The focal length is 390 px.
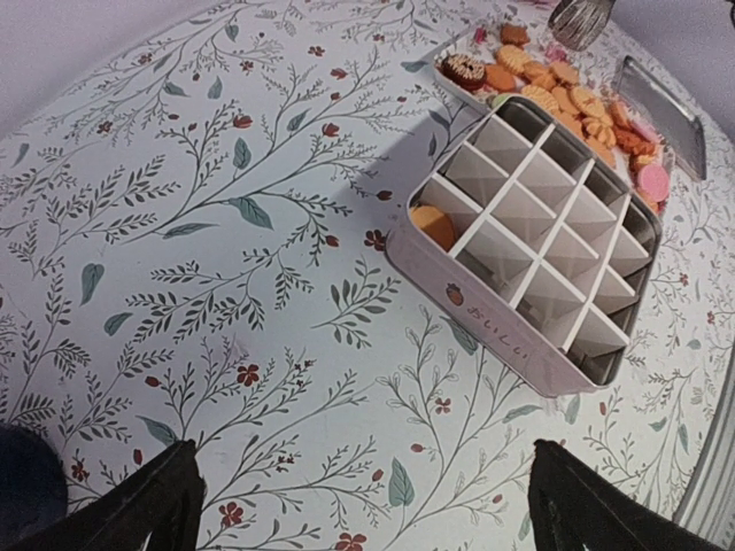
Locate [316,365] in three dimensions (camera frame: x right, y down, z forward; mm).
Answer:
(-30, 60, 241)

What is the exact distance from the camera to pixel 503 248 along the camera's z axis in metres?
0.247

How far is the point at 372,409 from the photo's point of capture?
0.237m

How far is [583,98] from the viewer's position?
1.220 ft

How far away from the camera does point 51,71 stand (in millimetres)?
266

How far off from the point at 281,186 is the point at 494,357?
0.198 m

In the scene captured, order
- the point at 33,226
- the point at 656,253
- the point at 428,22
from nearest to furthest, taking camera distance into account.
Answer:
the point at 33,226 < the point at 656,253 < the point at 428,22

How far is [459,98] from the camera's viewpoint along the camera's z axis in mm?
352

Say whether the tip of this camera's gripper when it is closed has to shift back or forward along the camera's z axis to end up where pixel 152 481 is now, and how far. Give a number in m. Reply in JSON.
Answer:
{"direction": "back", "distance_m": 0.025}

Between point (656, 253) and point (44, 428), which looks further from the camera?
point (656, 253)

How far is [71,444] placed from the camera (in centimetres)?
19.0

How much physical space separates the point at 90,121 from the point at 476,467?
420 mm

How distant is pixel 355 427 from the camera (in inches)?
9.10

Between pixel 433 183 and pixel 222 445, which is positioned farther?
pixel 433 183

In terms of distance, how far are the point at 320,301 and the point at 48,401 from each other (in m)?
0.207

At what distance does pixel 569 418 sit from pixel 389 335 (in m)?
0.155

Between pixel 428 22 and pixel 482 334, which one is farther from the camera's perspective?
pixel 428 22

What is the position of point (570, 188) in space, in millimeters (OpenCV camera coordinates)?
(162, -64, 275)

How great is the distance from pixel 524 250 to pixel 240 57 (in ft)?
1.003

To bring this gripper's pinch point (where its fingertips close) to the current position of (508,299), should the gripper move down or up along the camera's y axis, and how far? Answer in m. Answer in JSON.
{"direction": "up", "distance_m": 0.034}

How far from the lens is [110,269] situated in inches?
9.32

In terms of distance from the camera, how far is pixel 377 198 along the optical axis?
292 mm

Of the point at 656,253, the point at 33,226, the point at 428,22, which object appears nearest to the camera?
the point at 33,226

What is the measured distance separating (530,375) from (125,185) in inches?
13.07

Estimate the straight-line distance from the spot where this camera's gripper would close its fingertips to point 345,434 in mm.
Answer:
144

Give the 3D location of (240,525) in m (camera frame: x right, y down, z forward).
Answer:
(-0.075, 0.155, 0.196)

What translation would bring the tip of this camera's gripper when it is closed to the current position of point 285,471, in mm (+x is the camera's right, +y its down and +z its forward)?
(-48, 71, 120)
